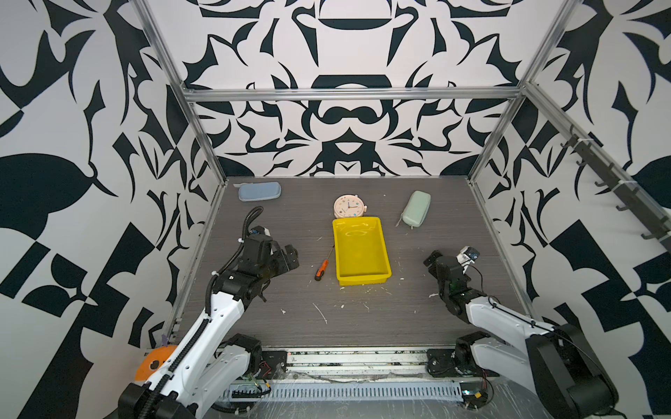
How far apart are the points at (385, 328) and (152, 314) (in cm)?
71.9
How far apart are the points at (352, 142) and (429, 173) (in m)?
0.418
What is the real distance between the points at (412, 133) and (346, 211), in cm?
42.9
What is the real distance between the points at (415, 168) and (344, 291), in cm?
67.9
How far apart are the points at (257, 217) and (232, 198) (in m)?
0.576
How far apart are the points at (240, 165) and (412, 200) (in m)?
0.790
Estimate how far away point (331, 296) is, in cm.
89.3
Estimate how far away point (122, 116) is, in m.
0.706
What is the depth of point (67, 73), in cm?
55.6
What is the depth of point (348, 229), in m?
1.046
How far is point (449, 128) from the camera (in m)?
1.088
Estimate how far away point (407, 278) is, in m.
0.927
